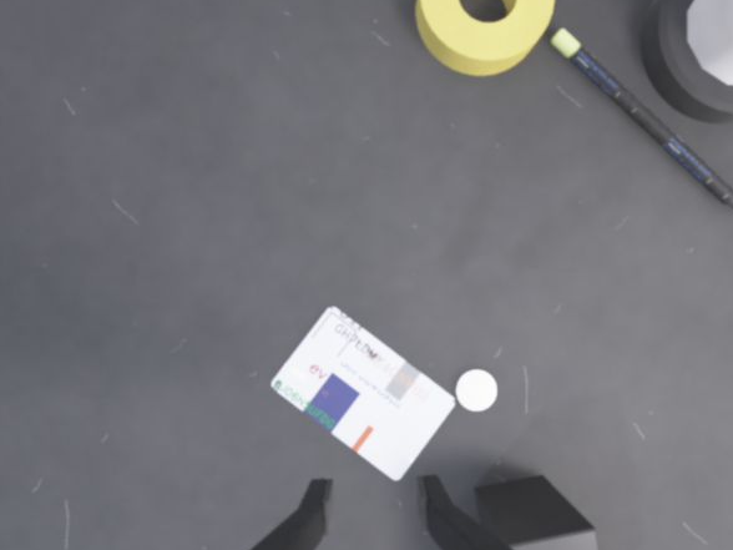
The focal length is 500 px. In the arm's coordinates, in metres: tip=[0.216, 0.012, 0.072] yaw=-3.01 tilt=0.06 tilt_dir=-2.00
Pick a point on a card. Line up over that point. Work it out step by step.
Card: at (363, 393)
Spot straight below the gripper: (367, 416)
Error right in the image ≈ -0.002 m
Error up in the image ≈ 0.012 m
Image right, in the arm's axes = (cos(yaw), sin(yaw)) = (cos(-3.01), sin(-3.01)) = (-0.991, -0.131)
Image up, in the arm's axes = (-sin(yaw), cos(yaw)) = (0.131, -0.991)
Move = error right × image right + error up × image up = -0.002 × (-0.991, -0.131) + 0.012 × (0.131, -0.991) = (0.004, -0.012) m
Target = tip + move = (0.216, 0.012) + (0.004, -0.012) = (0.220, 0.000) m
Distance to move = √(0.004² + (-0.012)²) = 0.013 m
Already lined up (within 0.02 m)? 0.013 < 0.02, so yes
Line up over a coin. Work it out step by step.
Coin: at (476, 389)
Spot straight below the gripper: (367, 416)
Error right in the image ≈ 0.059 m
Error up in the image ≈ 0.012 m
Image right, in the arm's axes = (cos(yaw), sin(yaw)) = (cos(-3.01), sin(-3.01)) = (-0.991, -0.131)
Image up, in the arm's axes = (-sin(yaw), cos(yaw)) = (0.131, -0.991)
Move = error right × image right + error up × image up = 0.059 × (-0.991, -0.131) + 0.012 × (0.131, -0.991) = (-0.057, -0.020) m
Target = tip + move = (0.216, 0.012) + (-0.057, -0.020) = (0.159, -0.008) m
Distance to move = √((-0.057)² + (-0.020)²) = 0.060 m
Already lined up (within 0.02 m)? 0.060 ≥ 0.02, so no
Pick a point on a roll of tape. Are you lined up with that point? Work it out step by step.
Roll of tape: at (473, 38)
Spot straight below the gripper: (367, 416)
Error right in the image ≈ 0.058 m
Error up in the image ≈ 0.198 m
Image right, in the arm's axes = (cos(yaw), sin(yaw)) = (cos(-3.01), sin(-3.01)) = (-0.991, -0.131)
Image up, in the arm's axes = (-sin(yaw), cos(yaw)) = (0.131, -0.991)
Move = error right × image right + error up × image up = 0.058 × (-0.991, -0.131) + 0.198 × (0.131, -0.991) = (-0.032, -0.204) m
Target = tip + move = (0.216, 0.012) + (-0.032, -0.204) = (0.184, -0.192) m
Distance to move = √((-0.032)² + (-0.204)²) = 0.206 m
Lined up (within 0.02 m)? 0.206 ≥ 0.02, so no
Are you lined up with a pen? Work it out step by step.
Pen: at (647, 120)
Spot straight below the gripper: (367, 416)
Error right in the image ≈ 0.157 m
Error up in the image ≈ 0.158 m
Image right, in the arm's axes = (cos(yaw), sin(yaw)) = (cos(-3.01), sin(-3.01)) = (-0.991, -0.131)
Image up, in the arm's axes = (-sin(yaw), cos(yaw)) = (0.131, -0.991)
Move = error right × image right + error up × image up = 0.157 × (-0.991, -0.131) + 0.158 × (0.131, -0.991) = (-0.135, -0.177) m
Target = tip + move = (0.216, 0.012) + (-0.135, -0.177) = (0.081, -0.165) m
Distance to move = √((-0.135)² + (-0.177)²) = 0.223 m
Lined up (within 0.02 m)? 0.223 ≥ 0.02, so no
